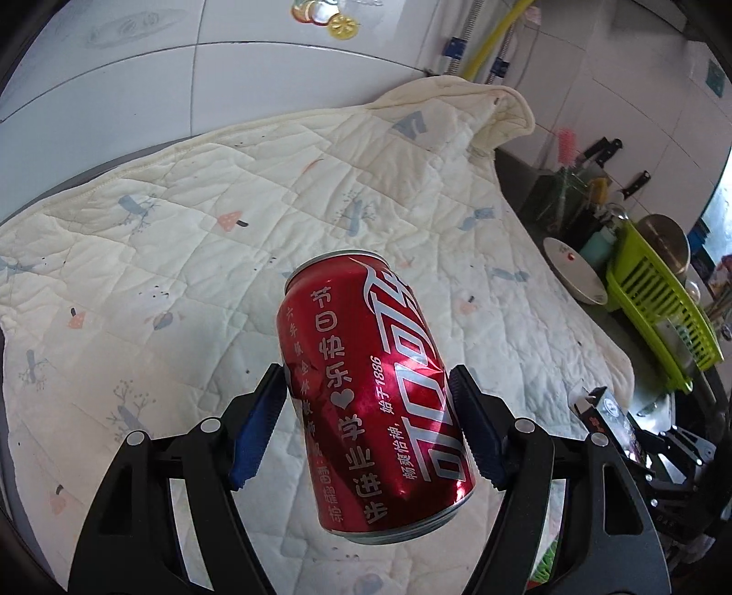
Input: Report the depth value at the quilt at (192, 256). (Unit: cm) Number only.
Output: 24.8
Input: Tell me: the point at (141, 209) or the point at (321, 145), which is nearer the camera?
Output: point at (141, 209)
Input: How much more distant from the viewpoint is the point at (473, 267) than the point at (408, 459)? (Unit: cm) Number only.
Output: 29.7
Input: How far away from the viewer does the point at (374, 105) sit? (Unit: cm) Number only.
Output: 32.4
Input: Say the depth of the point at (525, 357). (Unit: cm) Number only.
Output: 28.7
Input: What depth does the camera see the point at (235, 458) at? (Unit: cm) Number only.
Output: 6.2
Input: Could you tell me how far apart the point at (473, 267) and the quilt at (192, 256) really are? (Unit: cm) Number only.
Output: 34.7
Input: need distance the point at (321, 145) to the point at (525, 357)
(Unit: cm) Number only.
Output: 35.4
